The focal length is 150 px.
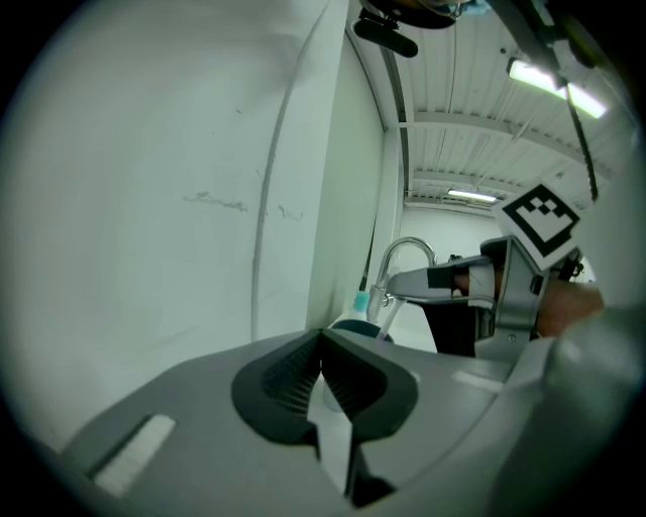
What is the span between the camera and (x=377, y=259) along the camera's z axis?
1.748 meters

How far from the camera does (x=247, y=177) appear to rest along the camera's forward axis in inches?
4.33

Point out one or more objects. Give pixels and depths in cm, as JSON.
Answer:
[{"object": "handle", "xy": [389, 316], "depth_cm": 15.8}, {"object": "cup", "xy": [353, 326], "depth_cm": 19.5}]

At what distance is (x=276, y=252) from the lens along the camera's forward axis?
0.484 ft

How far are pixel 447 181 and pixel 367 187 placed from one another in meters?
2.967

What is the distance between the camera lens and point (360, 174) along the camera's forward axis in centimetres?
96.7

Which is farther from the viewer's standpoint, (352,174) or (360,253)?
(360,253)

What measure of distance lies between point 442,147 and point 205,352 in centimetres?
350.0

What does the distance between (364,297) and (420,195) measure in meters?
4.949

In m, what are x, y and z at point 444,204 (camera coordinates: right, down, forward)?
(3.468, -1.488, 3.558)

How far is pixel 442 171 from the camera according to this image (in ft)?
8.499

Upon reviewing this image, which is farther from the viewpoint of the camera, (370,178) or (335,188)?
(370,178)

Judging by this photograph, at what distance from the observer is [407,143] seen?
1991mm

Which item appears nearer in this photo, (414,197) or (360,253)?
(360,253)

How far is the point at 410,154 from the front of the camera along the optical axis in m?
2.226

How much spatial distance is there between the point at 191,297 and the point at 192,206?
2.46 inches

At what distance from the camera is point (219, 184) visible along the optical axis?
0.302ft

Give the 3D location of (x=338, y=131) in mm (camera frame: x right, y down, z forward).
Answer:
(72, -586, 596)
